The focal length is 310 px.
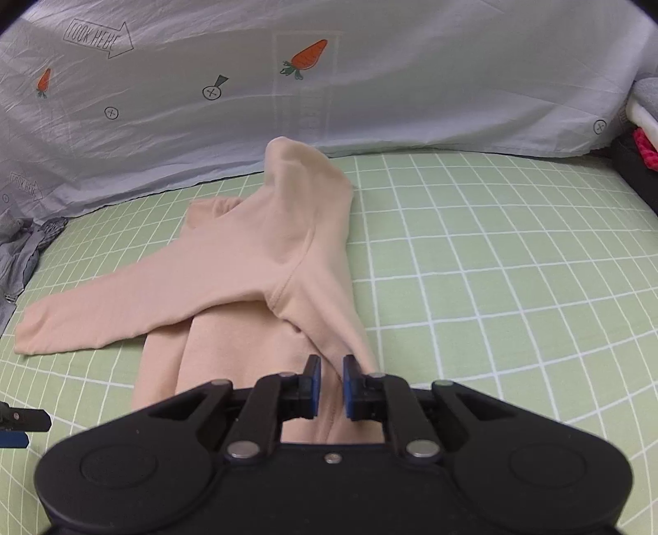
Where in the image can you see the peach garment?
(263, 264)

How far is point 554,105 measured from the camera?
1.029 feet

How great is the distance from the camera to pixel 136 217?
39.6 cm

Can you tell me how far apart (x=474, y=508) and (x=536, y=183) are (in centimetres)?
41.9

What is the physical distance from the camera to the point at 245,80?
0.334 meters

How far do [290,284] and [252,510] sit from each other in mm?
171

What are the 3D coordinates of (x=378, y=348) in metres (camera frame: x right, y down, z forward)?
(0.030, 0.043, 0.209)

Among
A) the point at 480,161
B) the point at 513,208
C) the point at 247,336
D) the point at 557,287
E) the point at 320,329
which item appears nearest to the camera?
the point at 320,329

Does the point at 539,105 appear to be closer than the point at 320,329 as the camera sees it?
No

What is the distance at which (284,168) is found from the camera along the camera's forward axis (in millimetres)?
240

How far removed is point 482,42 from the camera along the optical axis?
26.7 cm

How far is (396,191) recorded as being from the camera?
338 mm

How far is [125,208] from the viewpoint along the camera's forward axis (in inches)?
16.85

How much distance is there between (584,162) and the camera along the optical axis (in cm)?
37.3

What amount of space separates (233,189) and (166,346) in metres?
0.259

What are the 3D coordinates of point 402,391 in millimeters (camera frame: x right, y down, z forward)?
(20, 31, 84)

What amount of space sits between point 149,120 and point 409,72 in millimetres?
396

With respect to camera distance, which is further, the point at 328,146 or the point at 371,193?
the point at 328,146
